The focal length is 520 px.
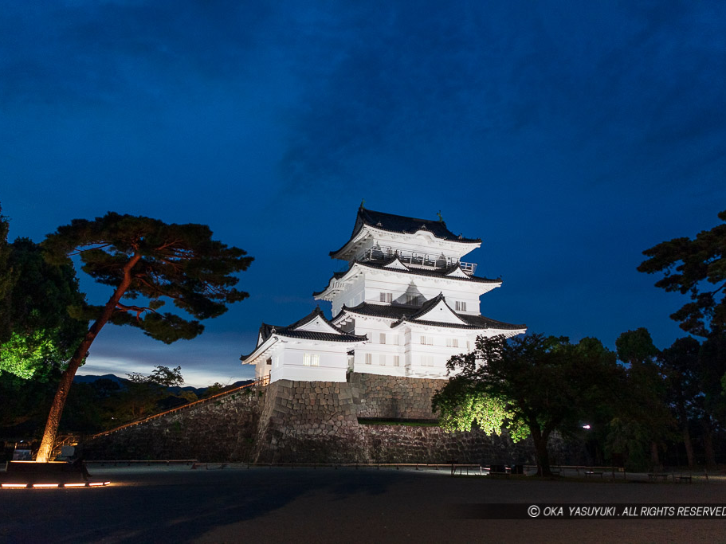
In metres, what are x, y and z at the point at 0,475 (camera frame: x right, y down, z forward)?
(-10.91, 6.12, 15.86)

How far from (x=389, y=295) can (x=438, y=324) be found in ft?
18.0

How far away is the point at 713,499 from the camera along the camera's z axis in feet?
47.3

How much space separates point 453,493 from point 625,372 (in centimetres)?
1102

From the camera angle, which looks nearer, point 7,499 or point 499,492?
point 7,499

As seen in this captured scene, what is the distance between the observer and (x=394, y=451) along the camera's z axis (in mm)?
31702

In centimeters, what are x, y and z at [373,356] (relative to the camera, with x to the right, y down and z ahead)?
(72, 579, 3587)

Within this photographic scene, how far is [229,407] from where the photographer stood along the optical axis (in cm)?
3249

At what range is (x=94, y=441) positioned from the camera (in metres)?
28.5

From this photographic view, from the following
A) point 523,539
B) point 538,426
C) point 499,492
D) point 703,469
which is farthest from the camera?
point 703,469

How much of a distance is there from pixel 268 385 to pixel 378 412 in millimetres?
7239

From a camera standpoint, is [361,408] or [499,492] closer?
[499,492]

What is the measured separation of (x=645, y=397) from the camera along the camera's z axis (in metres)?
20.7

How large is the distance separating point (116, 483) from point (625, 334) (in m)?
37.7

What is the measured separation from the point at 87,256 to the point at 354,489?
1229 cm

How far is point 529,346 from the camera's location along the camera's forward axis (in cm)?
2323

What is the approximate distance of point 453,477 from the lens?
21.3 metres

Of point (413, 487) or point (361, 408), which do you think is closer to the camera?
point (413, 487)

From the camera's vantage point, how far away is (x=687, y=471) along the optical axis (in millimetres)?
34098

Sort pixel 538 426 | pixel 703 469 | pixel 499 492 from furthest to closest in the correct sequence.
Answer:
pixel 703 469 → pixel 538 426 → pixel 499 492

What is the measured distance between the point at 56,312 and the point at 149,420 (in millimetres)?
7914

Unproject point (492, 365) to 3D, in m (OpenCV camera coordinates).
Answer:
(5.71, 4.12, 23.13)

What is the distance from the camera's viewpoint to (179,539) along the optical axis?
7420 mm
